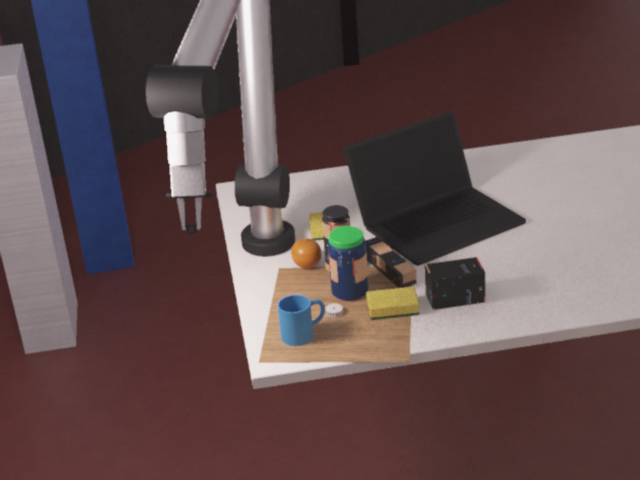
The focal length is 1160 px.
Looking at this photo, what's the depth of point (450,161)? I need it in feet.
9.6 feet
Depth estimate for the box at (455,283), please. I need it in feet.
8.1 feet
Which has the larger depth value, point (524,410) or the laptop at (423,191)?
point (524,410)
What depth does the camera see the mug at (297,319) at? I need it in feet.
7.8 feet
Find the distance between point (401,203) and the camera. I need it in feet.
9.4 feet
